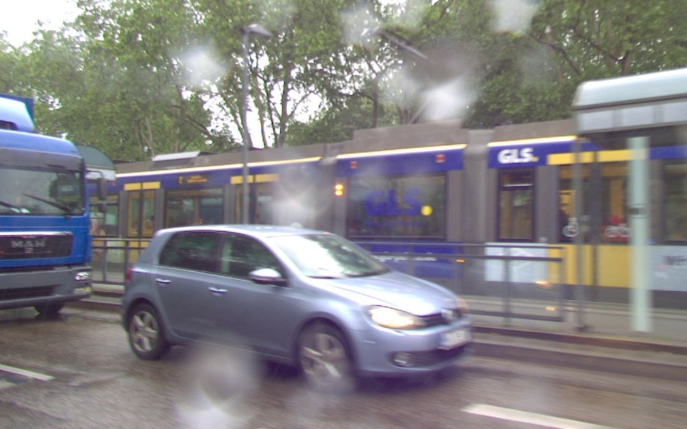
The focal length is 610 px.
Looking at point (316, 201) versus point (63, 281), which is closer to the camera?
point (63, 281)

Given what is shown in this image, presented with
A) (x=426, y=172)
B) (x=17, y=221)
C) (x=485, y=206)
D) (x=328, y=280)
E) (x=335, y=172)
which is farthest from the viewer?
(x=335, y=172)

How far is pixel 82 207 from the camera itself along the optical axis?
10373mm

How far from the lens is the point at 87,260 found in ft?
34.1

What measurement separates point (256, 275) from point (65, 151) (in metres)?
6.30

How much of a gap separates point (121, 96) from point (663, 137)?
3336 centimetres

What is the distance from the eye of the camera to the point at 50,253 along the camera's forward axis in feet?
32.3

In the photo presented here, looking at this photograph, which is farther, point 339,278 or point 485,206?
point 485,206

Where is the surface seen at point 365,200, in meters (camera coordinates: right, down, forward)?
(0.46, -0.27, 12.03)

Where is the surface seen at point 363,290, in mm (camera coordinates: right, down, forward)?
(192, 659, 5407)

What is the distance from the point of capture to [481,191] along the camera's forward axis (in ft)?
34.8

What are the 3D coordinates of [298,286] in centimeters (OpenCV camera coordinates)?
(-39, 64, 556)

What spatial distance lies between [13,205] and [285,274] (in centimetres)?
596

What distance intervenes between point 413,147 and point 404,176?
2.04 ft

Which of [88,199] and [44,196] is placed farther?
[44,196]

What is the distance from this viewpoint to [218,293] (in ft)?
20.0

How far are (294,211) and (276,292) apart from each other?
8099 mm

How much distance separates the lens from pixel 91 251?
1049cm

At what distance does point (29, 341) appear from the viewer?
958 centimetres

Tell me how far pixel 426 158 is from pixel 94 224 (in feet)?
19.1

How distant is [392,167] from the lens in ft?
38.4

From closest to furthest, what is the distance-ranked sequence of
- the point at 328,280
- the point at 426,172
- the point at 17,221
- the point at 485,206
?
the point at 328,280
the point at 17,221
the point at 485,206
the point at 426,172

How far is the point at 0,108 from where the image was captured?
1090cm
